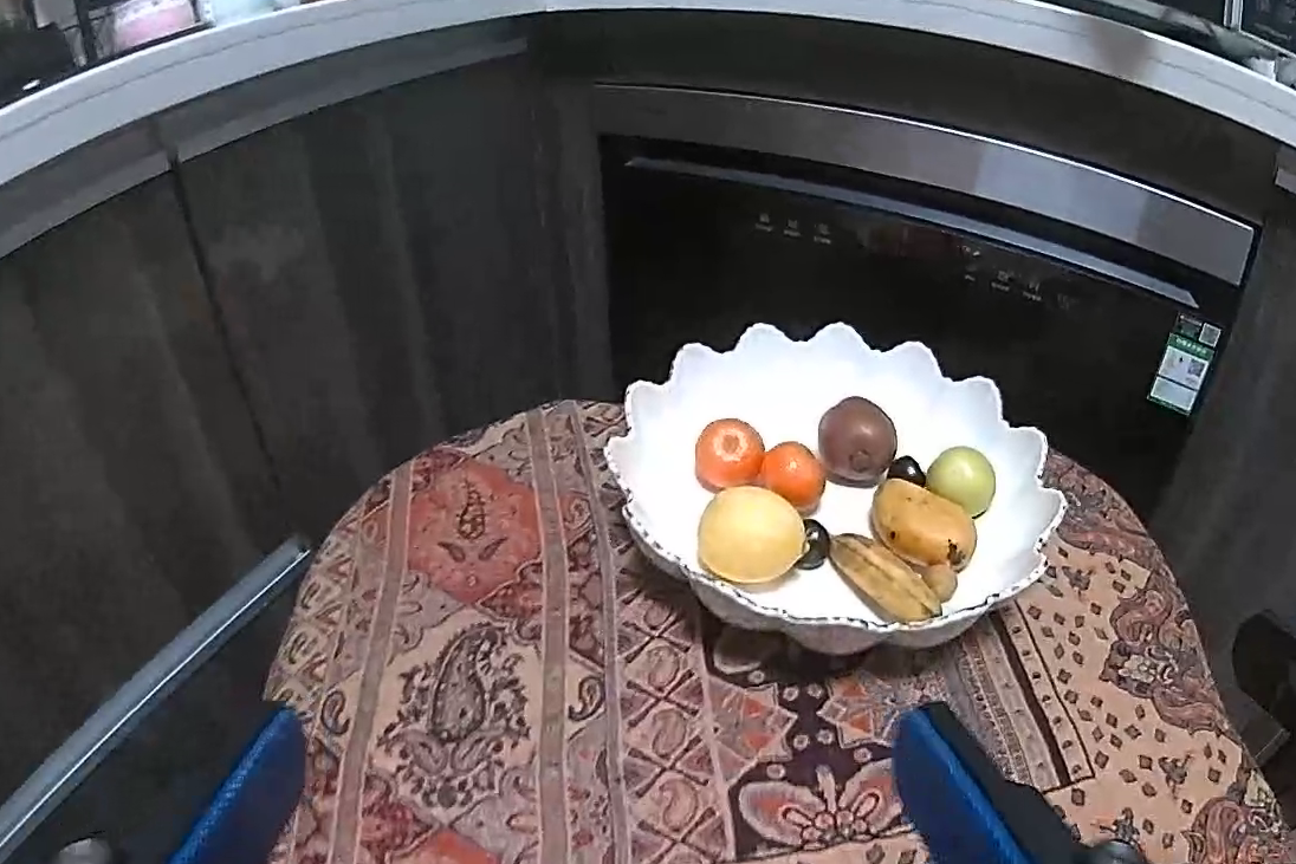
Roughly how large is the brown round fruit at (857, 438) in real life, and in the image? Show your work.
Physical span ~ 5.9 cm
Edge pixels: (857, 397), (857, 485)
Span in pixels = 485 - 397 = 88 px
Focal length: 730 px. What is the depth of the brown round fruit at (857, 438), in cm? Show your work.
Depth = focal length * physical span / span in pixels = 730 * 5.9 / 88 = 48.9 cm
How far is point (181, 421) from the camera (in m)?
0.436
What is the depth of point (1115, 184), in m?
0.402
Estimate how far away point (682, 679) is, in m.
0.389
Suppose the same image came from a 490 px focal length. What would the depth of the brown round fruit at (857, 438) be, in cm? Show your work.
Depth = focal length * physical span / span in pixels = 490 * 5.9 / 88 = 32.9 cm
